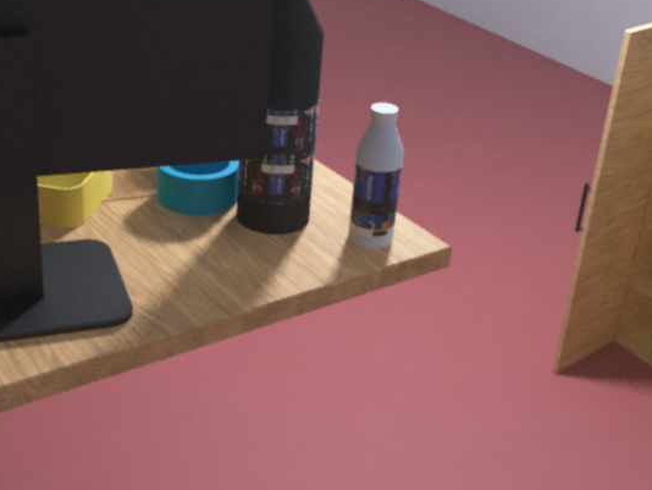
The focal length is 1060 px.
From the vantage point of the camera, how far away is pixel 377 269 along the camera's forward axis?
3.880 ft

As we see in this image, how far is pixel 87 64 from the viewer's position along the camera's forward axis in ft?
3.238

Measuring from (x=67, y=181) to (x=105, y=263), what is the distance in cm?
21.8

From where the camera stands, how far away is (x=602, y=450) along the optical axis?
240.2cm

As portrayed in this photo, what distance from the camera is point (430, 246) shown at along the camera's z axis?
123.9 centimetres

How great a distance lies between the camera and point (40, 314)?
1033 mm

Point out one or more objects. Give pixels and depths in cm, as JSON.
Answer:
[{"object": "bottle", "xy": [291, 114], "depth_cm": 116.4}, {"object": "monitor", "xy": [53, 61], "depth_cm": 97.5}]

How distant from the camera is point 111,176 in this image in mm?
1333

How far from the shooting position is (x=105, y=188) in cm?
127.7

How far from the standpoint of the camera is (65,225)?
1207 mm

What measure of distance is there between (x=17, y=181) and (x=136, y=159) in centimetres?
11.9

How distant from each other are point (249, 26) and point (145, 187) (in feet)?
1.161

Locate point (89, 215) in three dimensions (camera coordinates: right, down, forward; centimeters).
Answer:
(-27.5, -3.4, 123.6)

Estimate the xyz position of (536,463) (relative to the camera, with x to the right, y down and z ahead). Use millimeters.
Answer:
(468, 485, 2344)
